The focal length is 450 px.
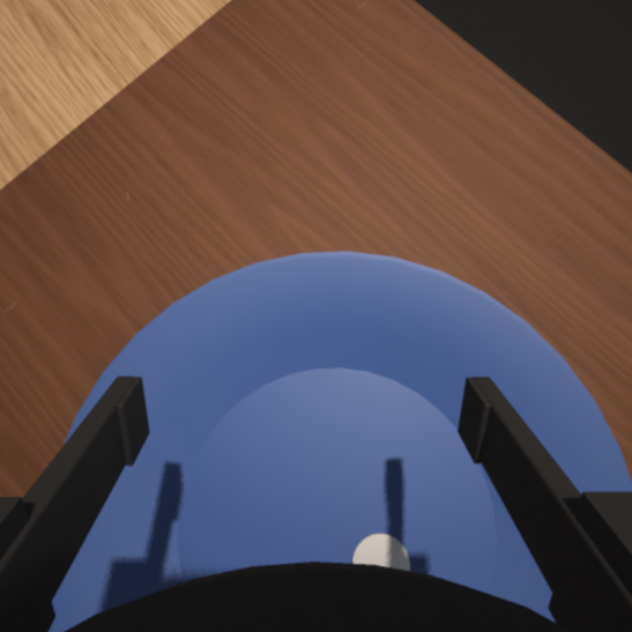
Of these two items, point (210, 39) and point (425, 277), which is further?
point (210, 39)

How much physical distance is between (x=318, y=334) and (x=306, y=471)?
6.4 cm

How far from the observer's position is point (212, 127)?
0.817 feet

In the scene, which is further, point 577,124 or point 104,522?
point 577,124

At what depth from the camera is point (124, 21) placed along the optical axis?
0.879 feet

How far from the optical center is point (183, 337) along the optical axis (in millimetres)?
209

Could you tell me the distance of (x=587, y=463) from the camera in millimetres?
188

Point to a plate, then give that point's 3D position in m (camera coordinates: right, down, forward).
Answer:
(328, 431), at (0.006, 0.054, 0.210)

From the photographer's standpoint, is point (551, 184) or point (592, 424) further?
point (551, 184)

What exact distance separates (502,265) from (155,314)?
17.8cm

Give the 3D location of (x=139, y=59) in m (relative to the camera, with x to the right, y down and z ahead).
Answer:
(-0.103, -0.150, 0.262)

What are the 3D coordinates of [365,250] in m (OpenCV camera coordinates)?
(0.026, -0.034, 0.231)

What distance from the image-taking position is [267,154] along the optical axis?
24.4 centimetres

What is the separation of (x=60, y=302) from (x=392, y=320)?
171 mm

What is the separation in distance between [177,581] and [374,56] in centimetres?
28.7

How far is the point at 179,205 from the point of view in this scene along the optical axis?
0.790ft

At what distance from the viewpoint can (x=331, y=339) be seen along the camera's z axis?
214mm

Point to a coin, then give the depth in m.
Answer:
(381, 551), 0.197 m

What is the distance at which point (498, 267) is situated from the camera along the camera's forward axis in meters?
0.225
